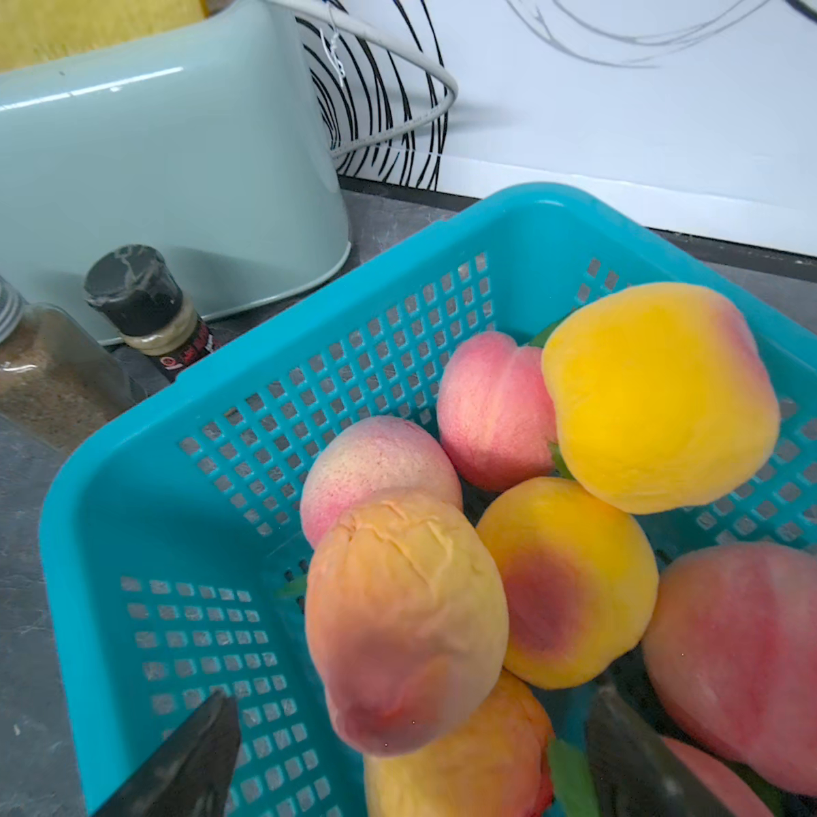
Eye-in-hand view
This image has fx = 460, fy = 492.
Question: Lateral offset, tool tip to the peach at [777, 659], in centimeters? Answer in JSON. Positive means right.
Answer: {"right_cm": 11.6}

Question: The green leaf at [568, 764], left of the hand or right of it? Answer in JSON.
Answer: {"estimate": "right"}

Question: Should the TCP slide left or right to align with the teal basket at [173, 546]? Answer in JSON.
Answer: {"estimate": "left"}

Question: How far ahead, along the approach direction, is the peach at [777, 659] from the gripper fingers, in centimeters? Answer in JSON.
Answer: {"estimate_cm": 3.5}

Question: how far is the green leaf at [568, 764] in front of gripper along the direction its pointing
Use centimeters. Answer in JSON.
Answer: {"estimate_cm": 2.5}

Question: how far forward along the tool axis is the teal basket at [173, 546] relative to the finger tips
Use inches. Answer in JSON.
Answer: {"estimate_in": 3.5}

